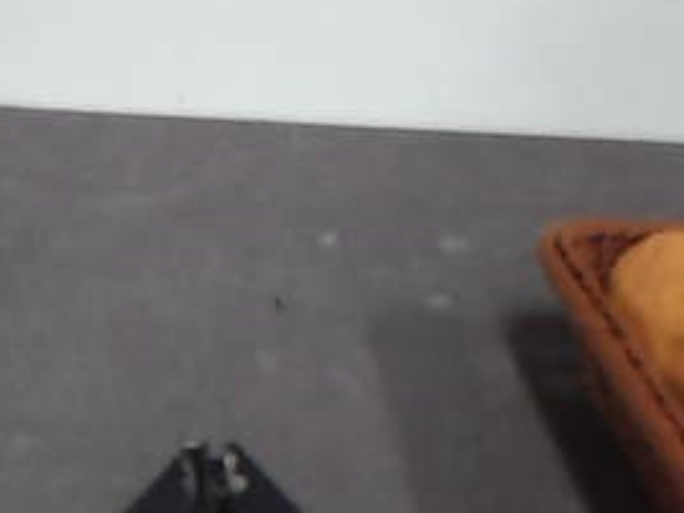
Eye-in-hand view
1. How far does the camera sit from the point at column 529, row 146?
About 77.8 cm
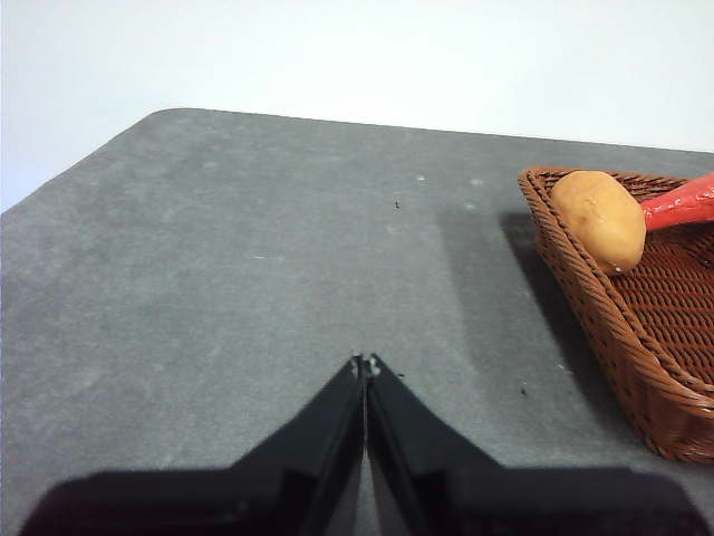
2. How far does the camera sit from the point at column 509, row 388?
About 30.4 cm
